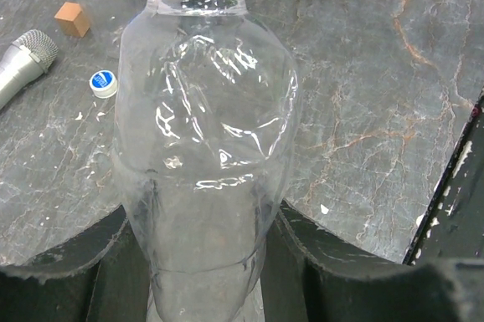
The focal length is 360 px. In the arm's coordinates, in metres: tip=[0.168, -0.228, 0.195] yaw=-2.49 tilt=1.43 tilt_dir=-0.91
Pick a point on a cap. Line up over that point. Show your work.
Cap: pixel (104, 84)
Spot straight below the gripper: (207, 189)
Error right in the picture ~ -0.139 m
Error up in the picture ~ 0.209 m
Picture right, in the arm's axes = (cos(yaw), sin(yaw)) = (cos(-2.49), sin(-2.49)) = (-0.795, -0.606)
Picture up, in the arm's axes = (-sin(yaw), cos(yaw)) = (0.606, -0.795)
Move = error right * picture right + error up * picture up = -0.139 * (-0.795, -0.606) + 0.209 * (0.606, -0.795) = (0.237, -0.082) m
New position = tip + move = (0.168, -0.228) + (0.237, -0.082) = (0.405, -0.310) m
Distance to move = sqrt(0.237**2 + (-0.082)**2) = 0.251 m
Lined up already (within 0.02 m)? 0.251 >= 0.02, so no
